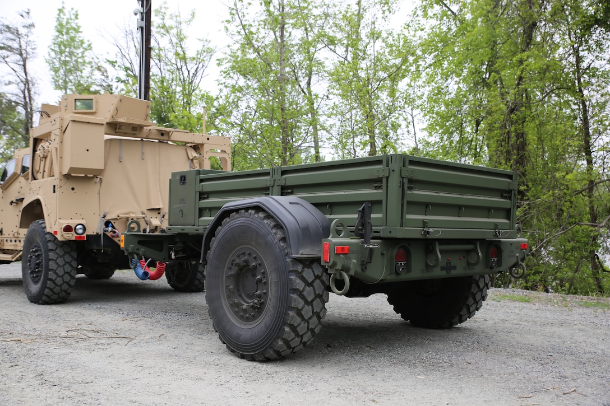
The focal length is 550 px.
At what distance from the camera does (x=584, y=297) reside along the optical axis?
9234mm

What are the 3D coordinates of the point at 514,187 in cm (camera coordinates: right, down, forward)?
(208, -15, 548)

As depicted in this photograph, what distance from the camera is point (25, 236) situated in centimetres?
841

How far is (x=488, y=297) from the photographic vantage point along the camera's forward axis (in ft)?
29.8

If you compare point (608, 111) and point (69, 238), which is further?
point (608, 111)

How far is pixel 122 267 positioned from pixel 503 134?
10077 mm

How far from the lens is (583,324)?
6.58m

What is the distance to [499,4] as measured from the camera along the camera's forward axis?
1469 centimetres

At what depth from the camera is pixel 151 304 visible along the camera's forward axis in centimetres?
810

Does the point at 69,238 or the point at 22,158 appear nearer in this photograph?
the point at 69,238

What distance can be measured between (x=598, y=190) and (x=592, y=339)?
8.53 m

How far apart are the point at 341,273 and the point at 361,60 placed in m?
15.7

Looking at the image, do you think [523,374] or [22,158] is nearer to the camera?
[523,374]

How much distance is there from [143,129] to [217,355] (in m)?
4.85

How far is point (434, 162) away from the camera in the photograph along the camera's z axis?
15.1 ft

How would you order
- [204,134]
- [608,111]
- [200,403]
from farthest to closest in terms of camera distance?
[608,111], [204,134], [200,403]

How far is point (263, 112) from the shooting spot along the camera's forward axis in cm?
1834

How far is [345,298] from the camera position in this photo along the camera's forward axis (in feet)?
29.3

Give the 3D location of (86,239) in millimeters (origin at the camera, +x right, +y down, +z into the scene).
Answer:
(-3171, 537, 8023)

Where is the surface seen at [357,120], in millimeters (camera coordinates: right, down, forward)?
(1761, -2739, 18359)

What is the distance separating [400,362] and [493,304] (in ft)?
13.7

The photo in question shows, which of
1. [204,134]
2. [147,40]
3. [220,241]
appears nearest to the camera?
[220,241]

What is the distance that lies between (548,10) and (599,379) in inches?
460
